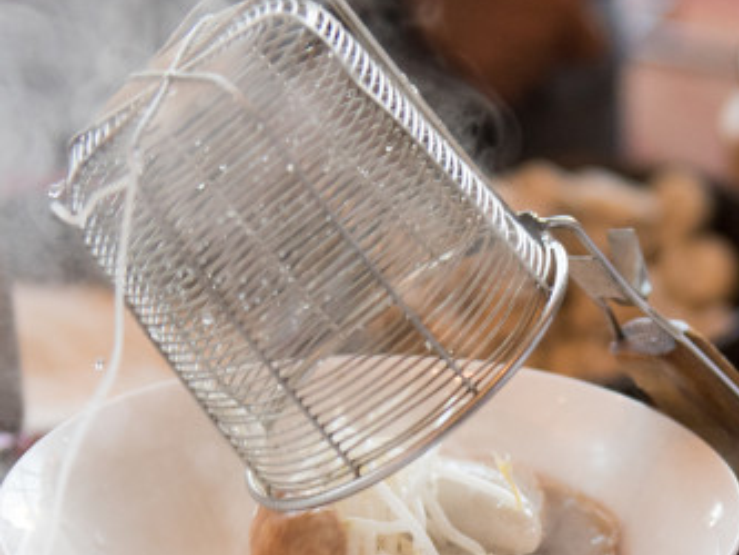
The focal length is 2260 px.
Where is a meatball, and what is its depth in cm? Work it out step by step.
Position in the image: (296, 545)
Endpoints: (249, 549), (345, 542)
Size in pixels = √((345 − 249)² + (549 − 542)²) = 96 px
Real size ≈ 3.1 cm
Depth = focal length × real size ÷ size in pixels = 2260 × 3.1 ÷ 96 = 73.0 cm
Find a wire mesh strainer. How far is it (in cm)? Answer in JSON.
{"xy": [369, 263], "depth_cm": 68.9}
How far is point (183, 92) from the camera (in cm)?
67.5
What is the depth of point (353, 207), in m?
0.689
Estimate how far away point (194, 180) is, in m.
0.683
